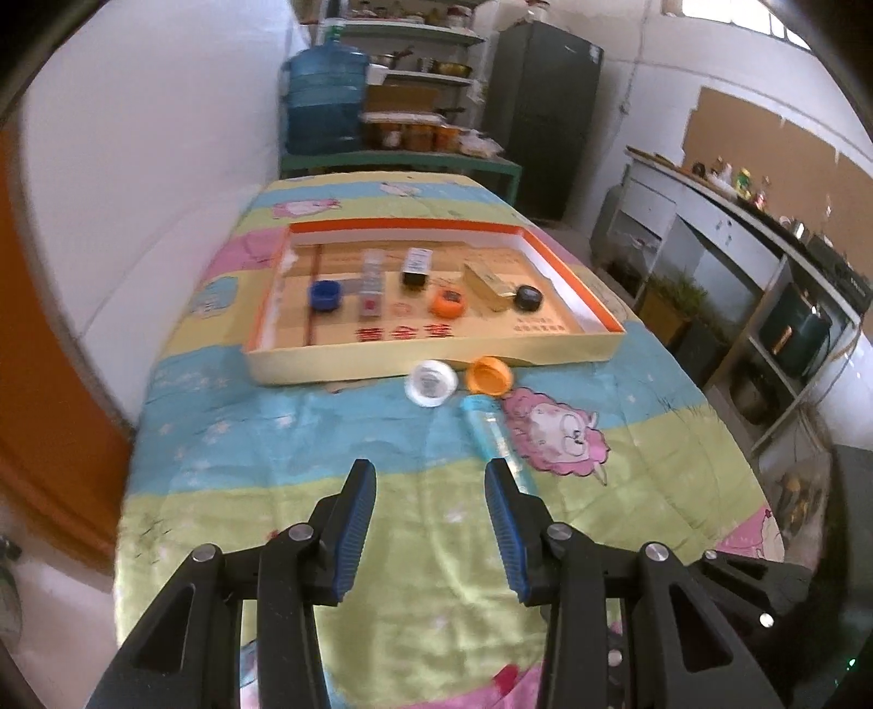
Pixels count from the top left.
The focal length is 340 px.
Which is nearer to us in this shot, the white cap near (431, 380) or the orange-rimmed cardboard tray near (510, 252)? the white cap
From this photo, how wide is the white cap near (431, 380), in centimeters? 3.0 centimeters
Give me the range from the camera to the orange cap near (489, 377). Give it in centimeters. 23.3 centimeters
